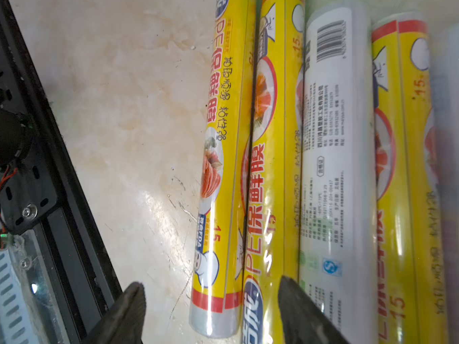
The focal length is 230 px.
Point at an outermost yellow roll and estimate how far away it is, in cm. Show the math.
Position in the image: (220, 145)
Endpoints: (203, 151), (249, 155)
Apparent size = sqrt((249 - 203)^2 + (155 - 151)^2) = 46 px
True size: about 3.8 cm
Distance from the camera = focal length * true size / apparent size = 230 * 3.8 / 46 = 19.0 cm
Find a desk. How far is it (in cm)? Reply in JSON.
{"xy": [123, 109], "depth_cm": 25.5}
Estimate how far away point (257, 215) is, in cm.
17.1
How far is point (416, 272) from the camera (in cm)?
14.1
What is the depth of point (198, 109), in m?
0.23
